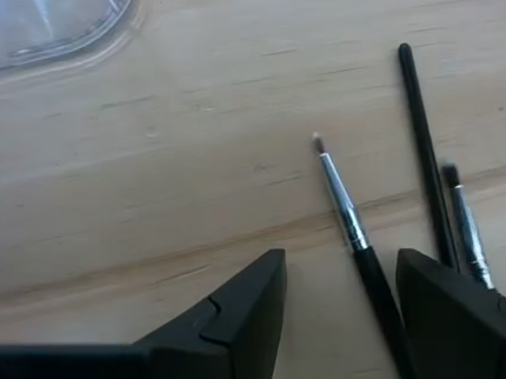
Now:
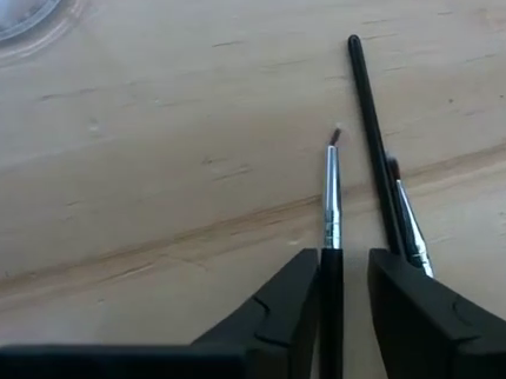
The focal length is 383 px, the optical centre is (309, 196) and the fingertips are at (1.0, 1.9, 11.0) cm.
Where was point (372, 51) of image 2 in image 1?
[422, 59]
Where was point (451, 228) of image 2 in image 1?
[504, 236]
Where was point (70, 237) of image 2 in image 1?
[129, 238]
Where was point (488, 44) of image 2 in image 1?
out of view
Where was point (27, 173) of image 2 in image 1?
[89, 177]
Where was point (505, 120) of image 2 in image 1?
out of view
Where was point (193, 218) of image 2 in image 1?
[246, 223]
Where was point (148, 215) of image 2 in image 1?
[203, 219]
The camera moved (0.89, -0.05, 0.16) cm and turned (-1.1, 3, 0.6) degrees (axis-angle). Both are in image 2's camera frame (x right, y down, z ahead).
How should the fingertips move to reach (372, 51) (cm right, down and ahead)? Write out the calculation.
In image 1: (422, 59)
Lens distortion: small
Without the rotation = (422, 59) rotated by (1.1, -3, -0.6) degrees = (400, 52)
Parallax in x = 400 - 372 = 28 px
Pixels from centre = 400 - 309 = 91 px
Depth = (focal length * move right - pixels from centre * move ahead) / parallax = (383 * 0.89 - 91 * 0.16) / 28 = (340.87 - 14.56) / 28 = 326.31 / 28 = 11.7 cm
Right of the camera = (x - centre x) * depth / focal length = (372 - 309) * 11.7 / 383 = 1.9 cm
Down from the camera = (y - centre y) * depth / focal length = (51 - 196) * 11.7 / 383 = -4.4 cm
From the fingertips = (right, down, depth) - fingertips = (1.9, -4.4, 11.7) - (1.0, 1.9, 11.0) = (0.9, -6.3, 0.7) cm
Between the fingers? no
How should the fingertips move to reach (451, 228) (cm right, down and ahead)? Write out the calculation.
In image 1: (504, 236)
Lens distortion: small
Without the rotation = (504, 236) rotated by (1.1, -3, -0.6) degrees = (479, 226)
Parallax in x = 479 - 451 = 28 px
Pixels from centre = 479 - 309 = 170 px
Depth = (focal length * move right - pixels from centre * move ahead) / parallax = (383 * 0.89 - 170 * 0.16) / 28 = (340.87 - 27.2) / 28 = 313.67 / 28 = 11.2 cm
Right of the camera = (x - centre x) * depth / focal length = (451 - 309) * 11.2 / 383 = 4.2 cm
Down from the camera = (y - centre y) * depth / focal length = (228 - 196) * 11.2 / 383 = 0.9 cm
From the fingertips = (right, down, depth) - fingertips = (4.2, 0.9, 11.2) - (1.0, 1.9, 11.0) = (3.2, -1.0, 0.2) cm
Between the fingers? maybe
